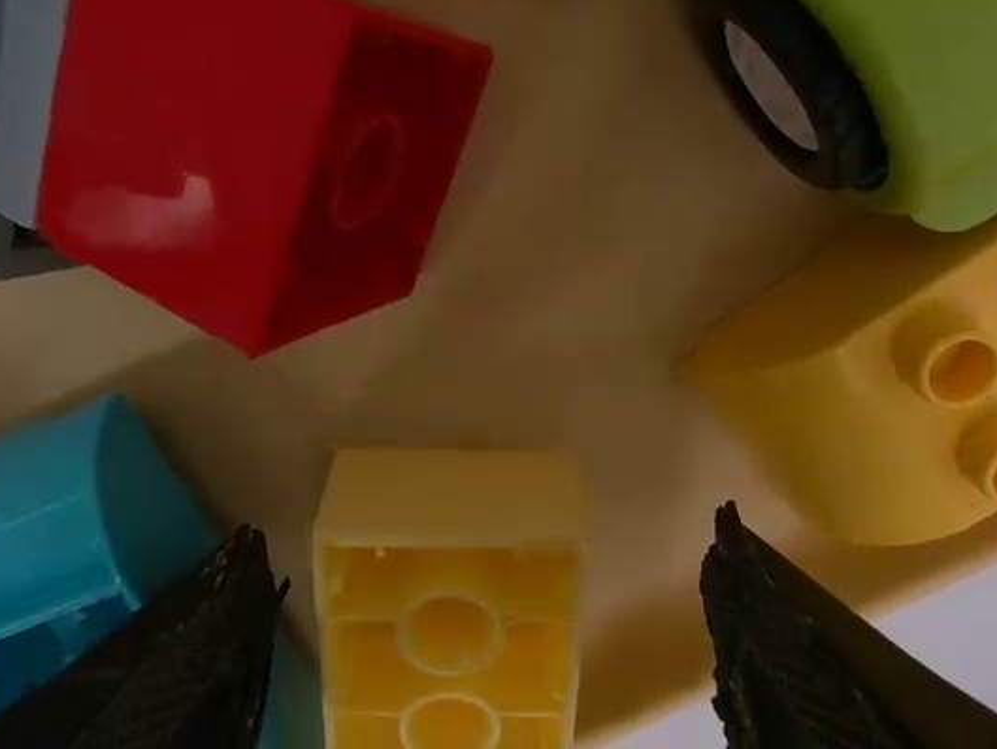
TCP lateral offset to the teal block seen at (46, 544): 5 centimeters left
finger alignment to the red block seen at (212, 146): 2 centimeters left; 6 centimeters up
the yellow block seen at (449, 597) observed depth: 9 centimeters
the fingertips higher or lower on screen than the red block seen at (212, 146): lower
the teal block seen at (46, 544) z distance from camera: 9 centimeters
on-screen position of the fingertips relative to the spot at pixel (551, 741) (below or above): above
